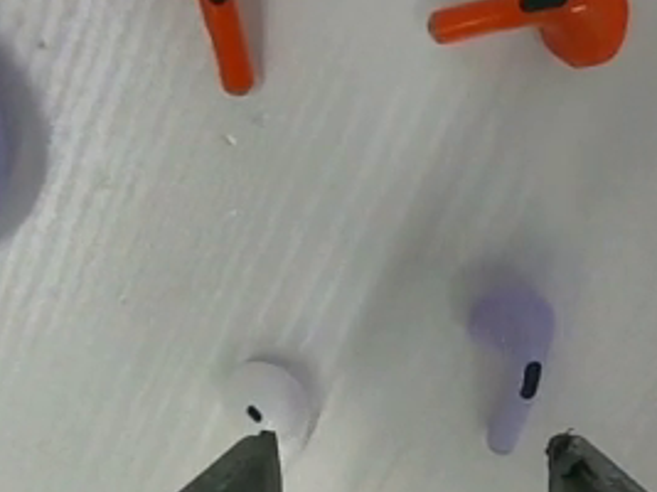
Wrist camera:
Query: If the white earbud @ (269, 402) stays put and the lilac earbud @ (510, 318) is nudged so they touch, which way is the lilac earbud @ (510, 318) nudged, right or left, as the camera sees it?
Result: left
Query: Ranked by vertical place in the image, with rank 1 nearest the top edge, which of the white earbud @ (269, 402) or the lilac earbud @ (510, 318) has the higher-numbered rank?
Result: the white earbud
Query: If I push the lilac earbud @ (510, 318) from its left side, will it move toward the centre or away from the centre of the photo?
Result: away from the centre
